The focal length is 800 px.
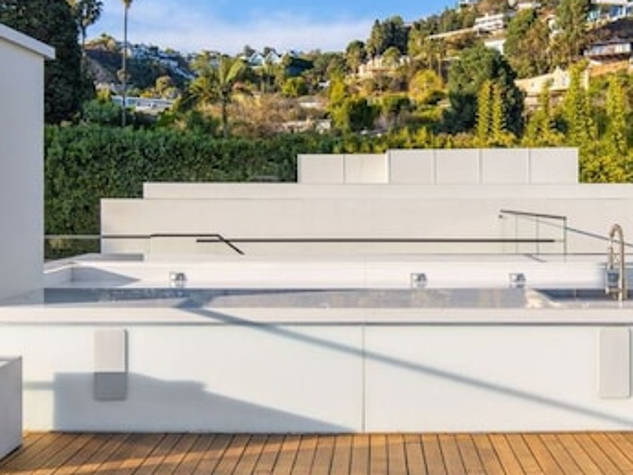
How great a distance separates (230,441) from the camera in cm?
351

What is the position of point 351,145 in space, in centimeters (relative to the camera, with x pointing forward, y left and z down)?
(1683, -74, -195)

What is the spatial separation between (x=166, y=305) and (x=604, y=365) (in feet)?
6.49

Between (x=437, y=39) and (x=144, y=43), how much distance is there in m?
17.4

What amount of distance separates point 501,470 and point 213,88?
26.4 meters

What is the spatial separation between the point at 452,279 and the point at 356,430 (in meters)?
2.84

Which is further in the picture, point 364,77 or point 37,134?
point 364,77

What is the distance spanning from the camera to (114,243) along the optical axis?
10.1m

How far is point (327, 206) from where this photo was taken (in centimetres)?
1009

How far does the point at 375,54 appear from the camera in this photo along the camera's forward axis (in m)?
47.8

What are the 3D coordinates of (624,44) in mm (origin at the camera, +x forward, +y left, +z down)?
(46369, -18366, -11475)

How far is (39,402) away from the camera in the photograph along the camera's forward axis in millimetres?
3658

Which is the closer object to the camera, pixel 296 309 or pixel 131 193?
pixel 296 309

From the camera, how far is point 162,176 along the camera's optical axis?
16847 mm

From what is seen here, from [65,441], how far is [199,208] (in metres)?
6.79

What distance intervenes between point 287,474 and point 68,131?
48.7 ft

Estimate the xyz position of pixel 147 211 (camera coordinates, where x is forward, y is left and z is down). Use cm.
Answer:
(1034, 217, -34)

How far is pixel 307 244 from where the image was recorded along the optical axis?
972 cm

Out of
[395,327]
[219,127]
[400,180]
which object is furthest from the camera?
[219,127]

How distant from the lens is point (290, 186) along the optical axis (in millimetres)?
10682

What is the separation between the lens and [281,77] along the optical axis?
132ft

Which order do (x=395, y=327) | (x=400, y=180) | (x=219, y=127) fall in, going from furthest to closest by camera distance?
(x=219, y=127) > (x=400, y=180) > (x=395, y=327)

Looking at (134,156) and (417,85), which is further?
(417,85)
